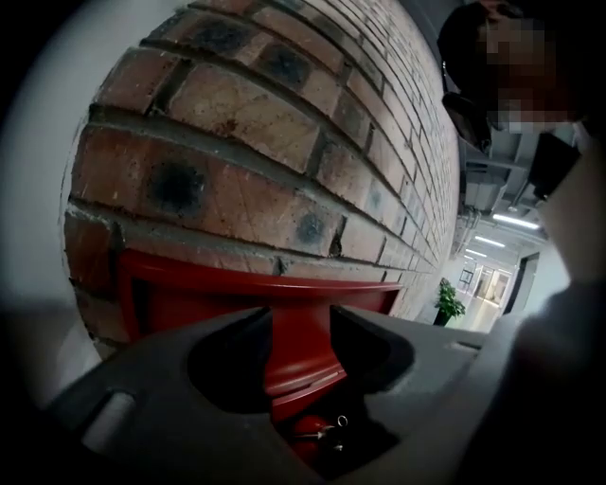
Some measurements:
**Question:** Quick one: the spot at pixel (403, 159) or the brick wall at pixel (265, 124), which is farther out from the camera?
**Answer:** spot at pixel (403, 159)

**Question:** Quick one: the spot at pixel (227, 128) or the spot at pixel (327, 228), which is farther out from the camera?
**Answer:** spot at pixel (327, 228)

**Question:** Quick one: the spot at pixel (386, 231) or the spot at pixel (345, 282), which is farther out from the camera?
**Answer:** spot at pixel (386, 231)

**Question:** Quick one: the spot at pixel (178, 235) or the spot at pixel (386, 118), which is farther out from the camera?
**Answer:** spot at pixel (386, 118)

